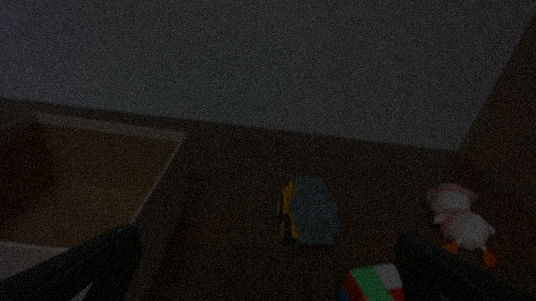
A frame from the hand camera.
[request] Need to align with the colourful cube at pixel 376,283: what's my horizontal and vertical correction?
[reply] 10.0 cm right; 14.1 cm down
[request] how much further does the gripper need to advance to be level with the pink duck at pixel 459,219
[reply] 21.4 cm
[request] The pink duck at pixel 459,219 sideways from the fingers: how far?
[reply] 25.3 cm right
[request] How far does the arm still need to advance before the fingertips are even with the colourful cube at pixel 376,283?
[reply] 10.2 cm
